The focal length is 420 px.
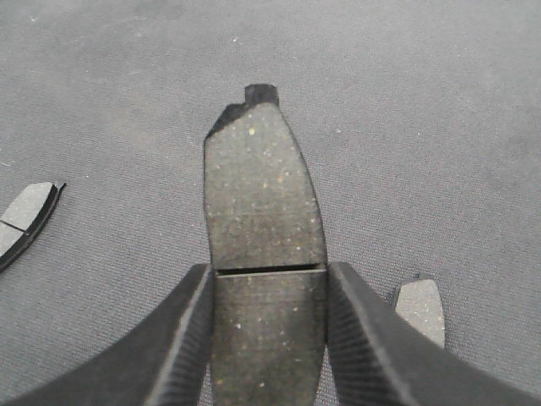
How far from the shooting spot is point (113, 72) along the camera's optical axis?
0.47 m

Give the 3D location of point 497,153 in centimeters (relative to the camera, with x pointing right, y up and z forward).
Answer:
(19.1, 3.2, 36.2)

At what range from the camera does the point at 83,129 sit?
42.5 centimetres

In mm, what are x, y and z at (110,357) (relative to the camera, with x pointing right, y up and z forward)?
(-28, -28, 72)

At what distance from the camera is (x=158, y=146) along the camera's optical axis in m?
0.40

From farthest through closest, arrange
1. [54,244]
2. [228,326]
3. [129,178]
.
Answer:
[129,178]
[54,244]
[228,326]

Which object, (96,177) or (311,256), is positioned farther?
(96,177)

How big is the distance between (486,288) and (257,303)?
0.24 m

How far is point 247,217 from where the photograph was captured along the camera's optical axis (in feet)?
0.40

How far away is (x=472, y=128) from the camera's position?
37.9cm

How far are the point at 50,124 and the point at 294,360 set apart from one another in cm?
41.0

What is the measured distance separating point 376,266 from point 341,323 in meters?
0.22

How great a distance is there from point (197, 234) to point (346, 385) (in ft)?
0.86

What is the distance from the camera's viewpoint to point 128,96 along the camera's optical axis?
17.55 inches

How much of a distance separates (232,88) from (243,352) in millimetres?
356

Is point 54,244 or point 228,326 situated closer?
point 228,326

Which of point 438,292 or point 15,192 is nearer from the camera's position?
point 438,292

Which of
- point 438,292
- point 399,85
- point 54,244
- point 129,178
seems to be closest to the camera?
point 438,292

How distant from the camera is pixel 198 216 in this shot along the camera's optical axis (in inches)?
13.93

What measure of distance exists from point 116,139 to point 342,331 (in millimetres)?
366

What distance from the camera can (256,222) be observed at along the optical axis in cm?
12.0

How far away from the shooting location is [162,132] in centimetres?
41.2

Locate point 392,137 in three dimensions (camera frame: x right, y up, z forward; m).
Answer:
(0.108, 0.048, 0.382)
